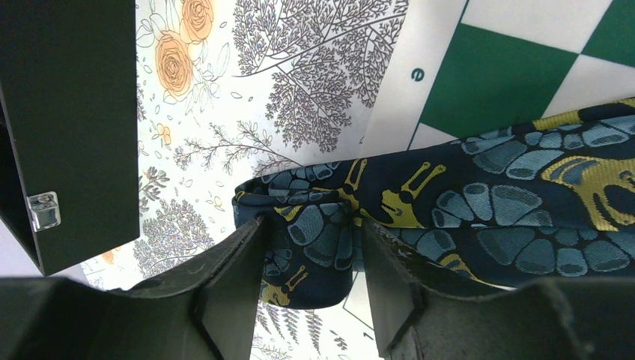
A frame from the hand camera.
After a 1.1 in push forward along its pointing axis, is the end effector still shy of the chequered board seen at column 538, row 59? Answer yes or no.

No

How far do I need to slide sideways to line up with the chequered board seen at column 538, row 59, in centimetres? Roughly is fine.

Right 7 cm

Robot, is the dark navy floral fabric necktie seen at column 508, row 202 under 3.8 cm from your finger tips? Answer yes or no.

No

